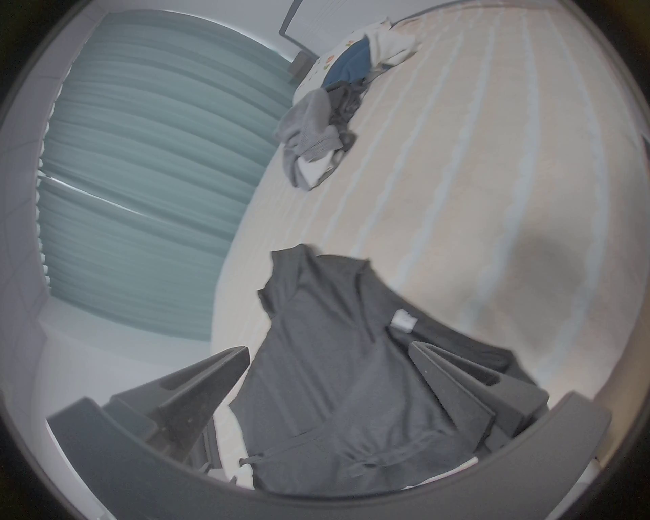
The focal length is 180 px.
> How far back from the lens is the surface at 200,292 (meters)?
1.737 m
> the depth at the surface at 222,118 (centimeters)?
101.6 cm
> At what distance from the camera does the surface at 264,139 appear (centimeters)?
124.4 cm
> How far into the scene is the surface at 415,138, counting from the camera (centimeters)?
19.7 cm
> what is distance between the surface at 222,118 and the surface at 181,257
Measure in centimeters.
130.2 cm
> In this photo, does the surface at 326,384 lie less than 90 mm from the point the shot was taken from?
no
